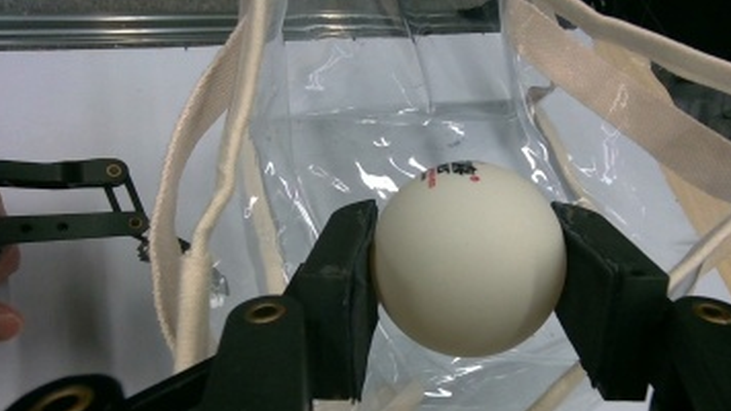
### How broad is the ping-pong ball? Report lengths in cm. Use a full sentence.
The estimated width of the ping-pong ball is 3.7 centimetres.

